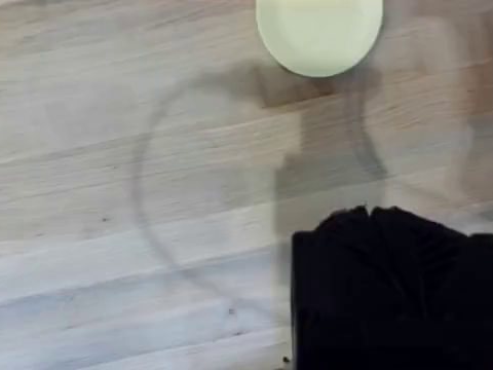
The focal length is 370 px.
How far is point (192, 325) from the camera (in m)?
0.402
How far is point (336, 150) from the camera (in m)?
0.371
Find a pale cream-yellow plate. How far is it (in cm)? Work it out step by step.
Location: (319, 30)
Endpoints: (262, 39), (376, 39)
Size in pixels = 376 - 262 = 114 px
Real size ≈ 10.5 cm
Distance = focal length · real size / size in pixels = 370 · 10.5 / 114 = 34.1 cm
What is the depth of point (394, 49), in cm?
35.4
